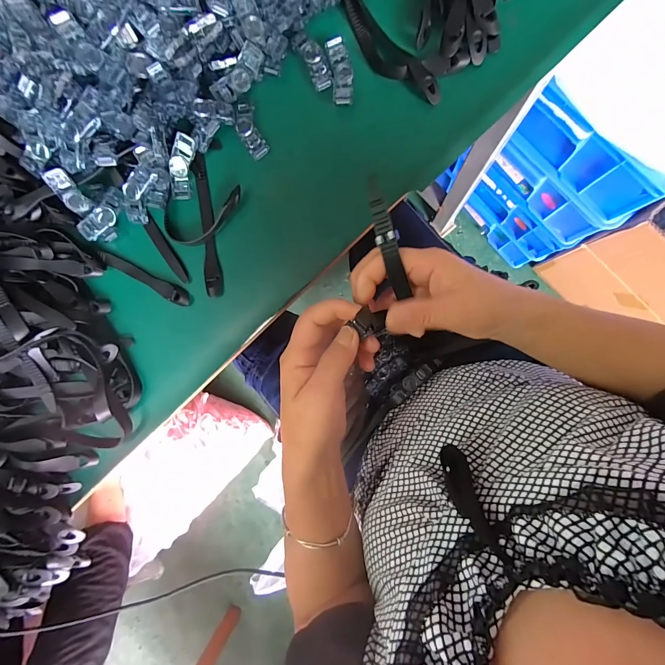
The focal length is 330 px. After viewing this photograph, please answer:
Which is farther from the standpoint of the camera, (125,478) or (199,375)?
(125,478)

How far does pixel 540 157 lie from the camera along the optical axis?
60.9 centimetres

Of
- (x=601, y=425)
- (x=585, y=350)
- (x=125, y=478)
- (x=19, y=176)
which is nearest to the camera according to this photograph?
(x=601, y=425)

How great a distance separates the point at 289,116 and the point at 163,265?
19.8 centimetres

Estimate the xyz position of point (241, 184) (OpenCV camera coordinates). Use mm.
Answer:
(-92, -150, 339)

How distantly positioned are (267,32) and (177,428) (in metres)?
0.831

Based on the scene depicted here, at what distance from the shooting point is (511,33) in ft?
0.990

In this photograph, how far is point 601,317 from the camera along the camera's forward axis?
250 millimetres

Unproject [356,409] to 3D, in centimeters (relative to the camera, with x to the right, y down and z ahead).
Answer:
(3.1, 10.0, 43.2)

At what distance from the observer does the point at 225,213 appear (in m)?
0.333

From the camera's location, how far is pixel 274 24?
12.38 inches

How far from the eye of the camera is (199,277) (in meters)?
0.342

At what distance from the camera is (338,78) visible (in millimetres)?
318

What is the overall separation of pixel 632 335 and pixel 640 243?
1.733 ft

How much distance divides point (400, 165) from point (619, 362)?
0.247 metres

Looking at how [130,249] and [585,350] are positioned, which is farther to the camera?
[130,249]

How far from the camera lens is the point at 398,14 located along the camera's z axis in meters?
0.311

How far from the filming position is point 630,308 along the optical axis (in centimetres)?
80.3

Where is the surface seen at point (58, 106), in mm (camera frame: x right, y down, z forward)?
(-247, -204, 300)

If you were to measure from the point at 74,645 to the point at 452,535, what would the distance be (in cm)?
95.3

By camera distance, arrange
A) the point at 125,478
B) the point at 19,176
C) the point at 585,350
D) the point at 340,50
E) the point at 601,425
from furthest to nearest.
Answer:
the point at 125,478, the point at 19,176, the point at 340,50, the point at 585,350, the point at 601,425

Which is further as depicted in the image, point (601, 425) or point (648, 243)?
point (648, 243)

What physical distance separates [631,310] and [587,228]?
317 mm
